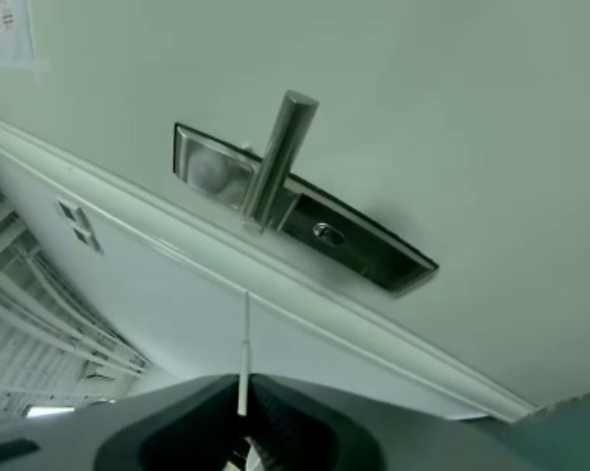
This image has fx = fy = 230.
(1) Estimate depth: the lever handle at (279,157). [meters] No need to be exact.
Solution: The depth is 0.15 meters.
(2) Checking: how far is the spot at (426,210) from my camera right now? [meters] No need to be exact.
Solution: It's 0.21 meters away.
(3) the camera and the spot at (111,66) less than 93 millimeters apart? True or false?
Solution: False.
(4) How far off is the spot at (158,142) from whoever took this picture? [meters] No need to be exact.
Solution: I'd say 0.24 meters.
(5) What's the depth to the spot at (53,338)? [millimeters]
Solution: It's 1091 millimeters away.
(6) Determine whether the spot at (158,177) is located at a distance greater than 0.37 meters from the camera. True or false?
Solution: False.
